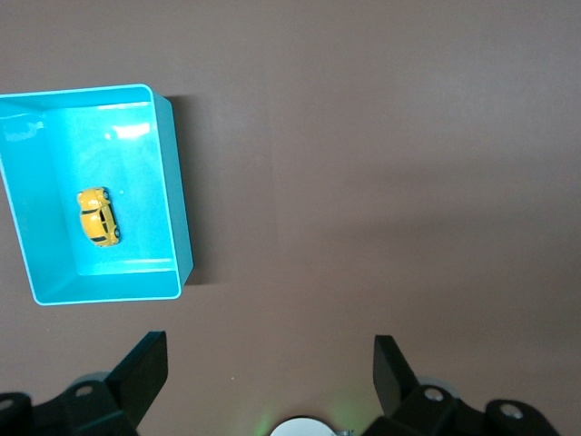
Measuring x from the photo's centre, increasing to the right, is the turquoise bin seen at (177, 200)'s horizontal error positive or negative?
A: negative
B: positive
Answer:
A: negative
Would the centre of the photo get closer to the yellow beetle car if the yellow beetle car were nudged slightly leftward?
A: yes
B: no
Answer:
B: no
If the turquoise bin seen at (177, 200) must leave the photo by the nearest side, which way does it travel, right or left?
A: left
B: right
Answer:
A: left
